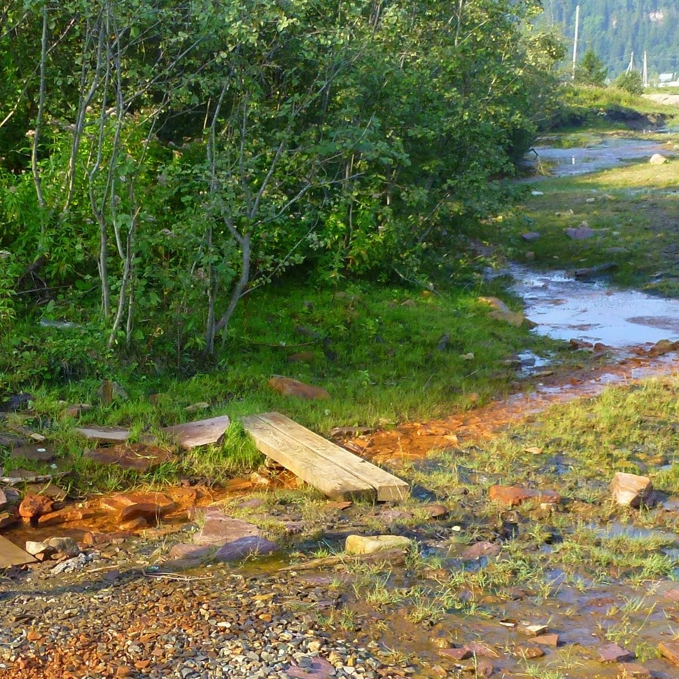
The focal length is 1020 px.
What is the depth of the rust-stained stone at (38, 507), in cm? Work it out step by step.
Edges: (18, 508), (53, 508)
True span ≈ 23.1 cm
Apparent span = 53 − 18 = 35 px
Depth = focal length × true span / apparent span = 1020 × 23.1 / 35 = 673.2 cm
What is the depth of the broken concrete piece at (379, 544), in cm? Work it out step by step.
Edges: (344, 545), (412, 546)
True span ≈ 39.5 cm
Apparent span = √((412 − 344)² + (546 − 545)²) = 68 px
Depth = focal length × true span / apparent span = 1020 × 39.5 / 68 = 592.5 cm
